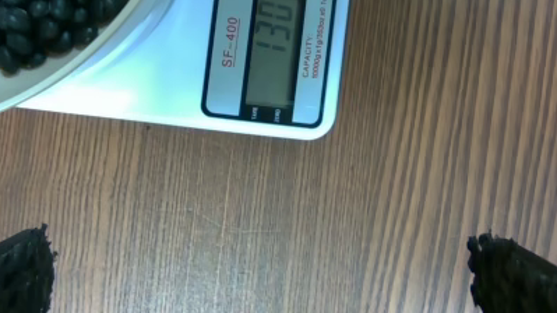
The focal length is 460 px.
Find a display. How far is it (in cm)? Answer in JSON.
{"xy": [270, 76], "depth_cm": 20.4}
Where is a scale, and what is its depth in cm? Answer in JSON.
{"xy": [226, 64], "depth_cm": 20.1}
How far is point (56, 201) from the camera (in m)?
0.22
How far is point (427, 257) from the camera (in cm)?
22.5
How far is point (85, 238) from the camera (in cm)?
21.7
